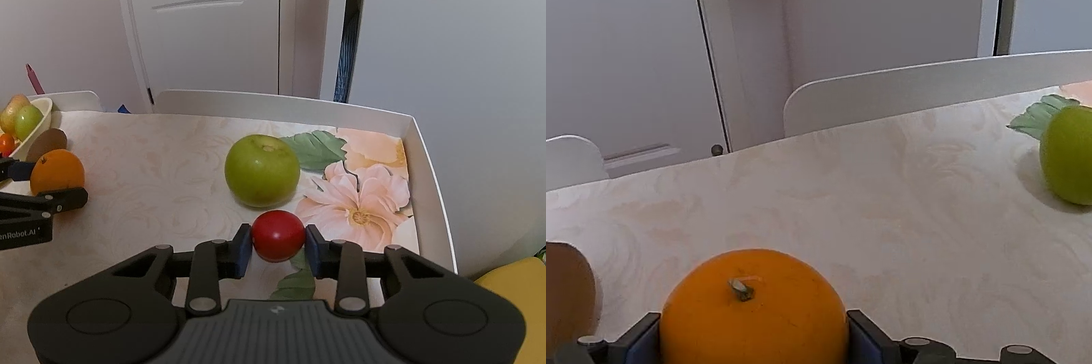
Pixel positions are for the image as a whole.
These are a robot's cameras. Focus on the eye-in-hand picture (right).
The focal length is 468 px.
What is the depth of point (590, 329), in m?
0.184
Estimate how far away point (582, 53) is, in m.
1.047
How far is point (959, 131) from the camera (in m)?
0.257
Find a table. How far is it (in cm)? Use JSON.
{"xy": [918, 233], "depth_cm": 20.8}
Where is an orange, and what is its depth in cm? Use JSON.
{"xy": [754, 339], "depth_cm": 11.9}
